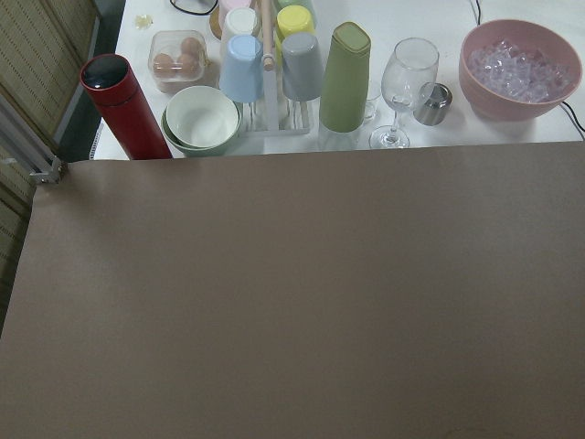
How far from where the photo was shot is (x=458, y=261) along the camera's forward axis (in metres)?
0.541

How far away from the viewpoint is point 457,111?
2.537 feet

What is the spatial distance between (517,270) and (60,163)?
2.086 feet

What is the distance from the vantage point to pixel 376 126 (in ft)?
2.492

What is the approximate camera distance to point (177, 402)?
1.545 feet

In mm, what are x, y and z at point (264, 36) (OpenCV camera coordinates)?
(-42, -277, 633)

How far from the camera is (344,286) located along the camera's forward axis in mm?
528

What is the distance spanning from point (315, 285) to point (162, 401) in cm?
21.9

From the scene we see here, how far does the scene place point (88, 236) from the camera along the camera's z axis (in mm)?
566

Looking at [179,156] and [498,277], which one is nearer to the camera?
[498,277]

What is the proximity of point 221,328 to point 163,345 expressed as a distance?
2.76 inches

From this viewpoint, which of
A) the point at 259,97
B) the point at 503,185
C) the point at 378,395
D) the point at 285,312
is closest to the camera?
the point at 378,395

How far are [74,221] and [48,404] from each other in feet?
0.756

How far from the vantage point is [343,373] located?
0.481 metres

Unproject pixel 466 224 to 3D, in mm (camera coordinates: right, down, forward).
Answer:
(230, 3, 564)

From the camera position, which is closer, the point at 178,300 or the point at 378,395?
the point at 378,395

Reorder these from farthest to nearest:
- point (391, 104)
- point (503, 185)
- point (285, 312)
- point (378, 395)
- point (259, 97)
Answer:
point (259, 97) > point (391, 104) > point (503, 185) > point (285, 312) > point (378, 395)

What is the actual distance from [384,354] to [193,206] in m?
0.313

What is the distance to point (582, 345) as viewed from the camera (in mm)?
490

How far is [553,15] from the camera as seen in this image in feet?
2.814

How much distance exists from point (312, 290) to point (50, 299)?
1.065ft

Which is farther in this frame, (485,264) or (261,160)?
(261,160)

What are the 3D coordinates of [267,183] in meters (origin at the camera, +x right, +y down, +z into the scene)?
(-0.036, -0.054, 0.598)
